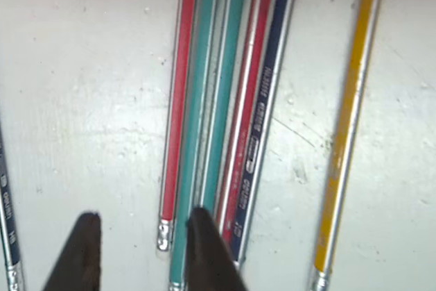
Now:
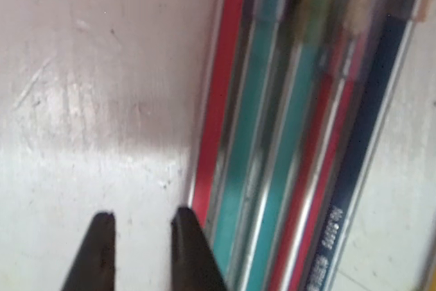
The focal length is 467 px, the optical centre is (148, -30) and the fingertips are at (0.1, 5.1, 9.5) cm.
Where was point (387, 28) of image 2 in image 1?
out of view
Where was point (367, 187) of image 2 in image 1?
[288, 54]
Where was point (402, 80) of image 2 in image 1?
out of view
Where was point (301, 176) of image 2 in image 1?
[243, 47]
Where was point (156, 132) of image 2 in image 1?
[155, 24]
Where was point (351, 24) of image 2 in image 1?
out of view
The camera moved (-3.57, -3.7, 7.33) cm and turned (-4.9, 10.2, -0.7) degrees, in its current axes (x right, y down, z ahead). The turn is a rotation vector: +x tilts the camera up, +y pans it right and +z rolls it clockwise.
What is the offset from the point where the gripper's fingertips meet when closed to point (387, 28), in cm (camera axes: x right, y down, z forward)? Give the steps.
Match in image 1: out of view, so can't triangulate
Depth by eye ≈ 11.7 cm
Right of the camera = (x − centre x) × depth ÷ focal length = (387 − 148) × 11.7 ÷ 467 = 6.0 cm
Down from the camera = (y − centre y) × depth ÷ focal length = (28 − (-30)) × 11.7 ÷ 467 = 1.5 cm
From the fingertips = (right, down, depth) − fingertips = (6.0, 1.5, 11.7) − (0.1, 5.1, 9.5) = (5.9, -3.6, 2.2) cm
Between the fingers? no
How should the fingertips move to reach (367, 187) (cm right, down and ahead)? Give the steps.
Match in image 1: (288, 54)
Lens distortion: small
With the camera's turn undone = (288, 54) rotated by (4.9, -10.2, 0.7) degrees = (199, 12)
Disparity in y = 12 − 187 = -175 px
Pixels from centre = 12 − (-30) = 42 px
Depth = (focal length × move down − pixels from centre × move ahead) ÷ disparity = (467 × (-3.7) − 42 × 7.33) ÷ (-175) = (-1727.9 − 307.86) ÷ (-175) = -2035.76 ÷ (-175) = 11.6 cm
Right of the camera ≈ 5.5 cm
Down from the camera ≈ 5.1 cm
From the fingertips = (right, down, depth) − fingertips = (5.5, 5.1, 11.6) − (0.1, 5.1, 9.5) = (5.4, 0.0, 2.1) cm
Between the fingers? no
